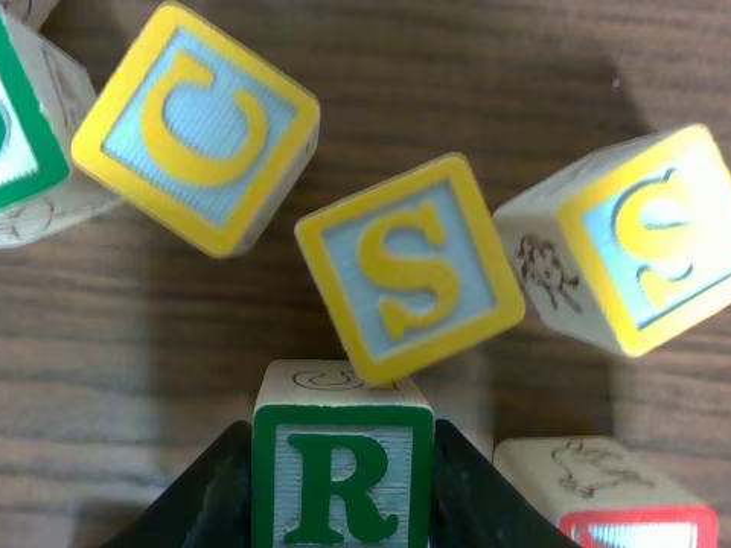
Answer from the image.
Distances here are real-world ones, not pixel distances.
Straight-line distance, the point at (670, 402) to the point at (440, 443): 0.070 meters.
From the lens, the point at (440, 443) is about 0.083 meters away.
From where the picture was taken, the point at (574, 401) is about 0.118 meters away.
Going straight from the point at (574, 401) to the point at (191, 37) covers 0.109 meters.
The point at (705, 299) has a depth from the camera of 0.087 meters.
